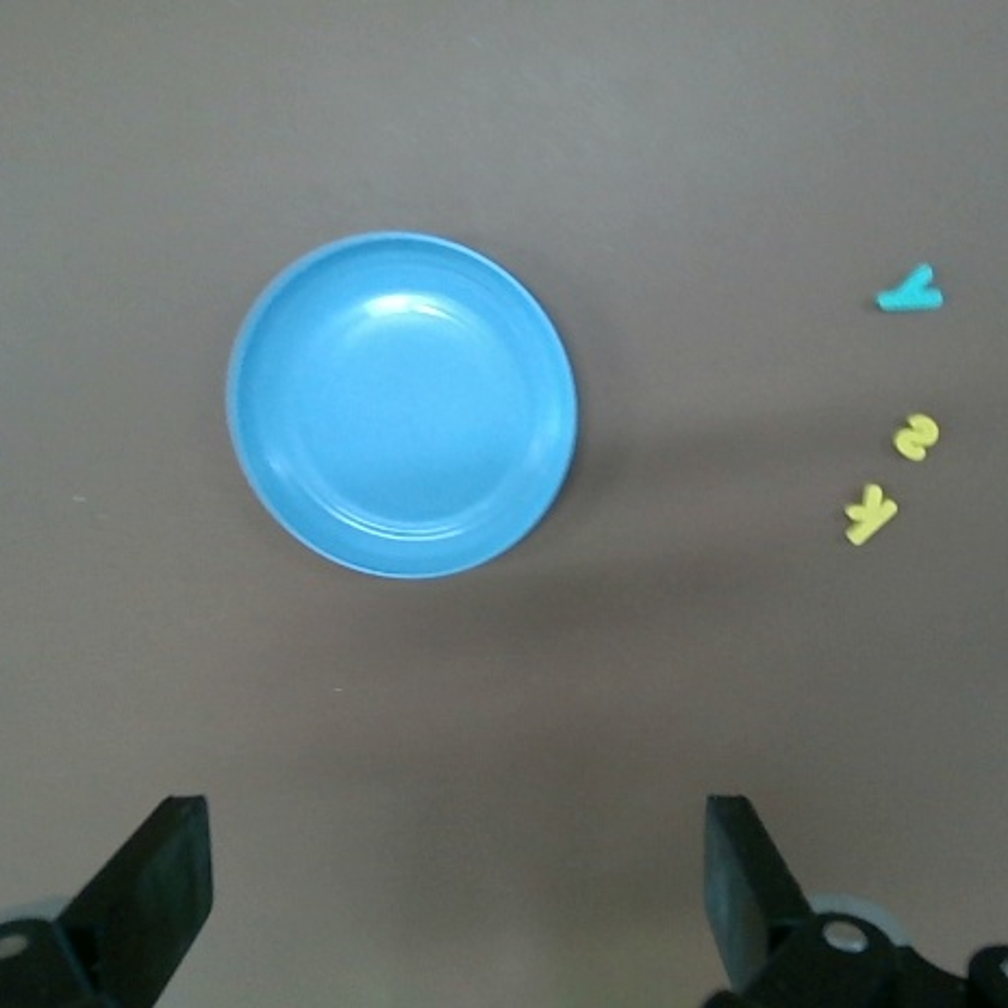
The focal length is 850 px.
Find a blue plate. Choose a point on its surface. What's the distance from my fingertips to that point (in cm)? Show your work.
Where the fingertips would meet: pixel (460, 814), depth ~ 16.4 cm
Blue plate: pixel (402, 409), depth ~ 49.4 cm
Ahead = object depth - fingertip depth = 49.4 - 16.4 = 33.0 cm
Right of the fingertips ~ -5.4 cm
Down from the fingertips ~ -11.3 cm
Straight-line distance = sqrt(ahead**2 + right**2 + down**2) = sqrt(33.0**2 + (-5.4)**2 + (-11.3)**2) = 35.3 cm
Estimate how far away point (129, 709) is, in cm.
56.0
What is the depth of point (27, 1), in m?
0.455
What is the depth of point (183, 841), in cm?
13.7
